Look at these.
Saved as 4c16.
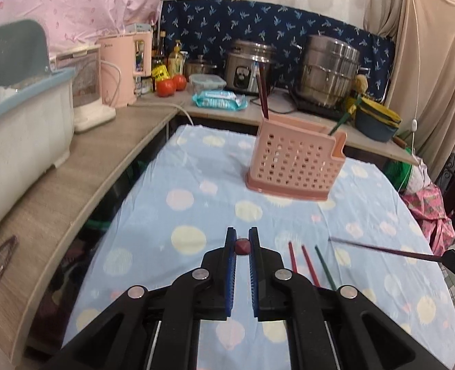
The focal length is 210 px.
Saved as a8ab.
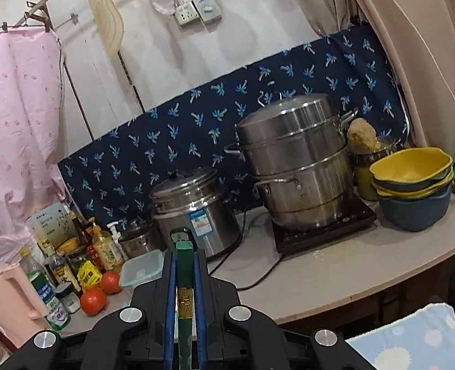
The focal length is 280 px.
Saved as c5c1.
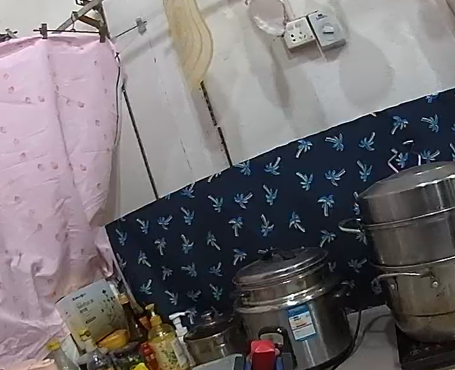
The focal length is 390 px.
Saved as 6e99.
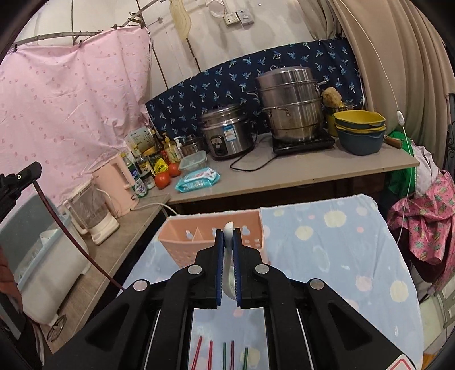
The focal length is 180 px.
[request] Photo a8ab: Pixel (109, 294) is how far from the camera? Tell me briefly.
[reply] Around 795 millimeters.
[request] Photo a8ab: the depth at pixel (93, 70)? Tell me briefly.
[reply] That's 1076 millimeters.
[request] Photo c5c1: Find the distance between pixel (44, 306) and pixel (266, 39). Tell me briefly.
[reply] I'd say 1027 millimeters.
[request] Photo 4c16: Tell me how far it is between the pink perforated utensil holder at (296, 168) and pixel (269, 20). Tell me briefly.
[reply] Straight line: 1007 millimeters.
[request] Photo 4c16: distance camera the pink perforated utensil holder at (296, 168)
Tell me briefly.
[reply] I'd estimate 378 millimeters.
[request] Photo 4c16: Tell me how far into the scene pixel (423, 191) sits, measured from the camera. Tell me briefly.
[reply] Close to 737 millimeters.
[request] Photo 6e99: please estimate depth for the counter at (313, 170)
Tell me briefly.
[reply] Around 559 millimeters.
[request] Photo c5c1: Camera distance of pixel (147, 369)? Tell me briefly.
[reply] The depth is 947 millimeters.
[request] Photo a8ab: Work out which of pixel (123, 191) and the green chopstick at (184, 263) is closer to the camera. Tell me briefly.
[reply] That would be the green chopstick at (184, 263).
